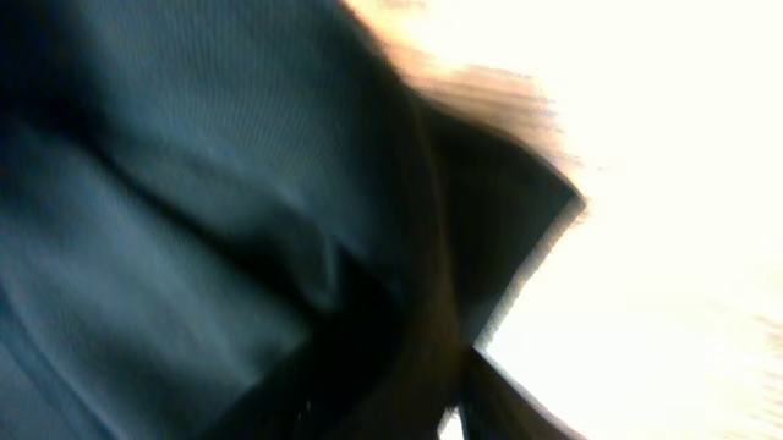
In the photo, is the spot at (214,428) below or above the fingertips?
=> below
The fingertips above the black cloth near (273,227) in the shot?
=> no
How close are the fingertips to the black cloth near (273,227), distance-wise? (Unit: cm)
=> 8.6
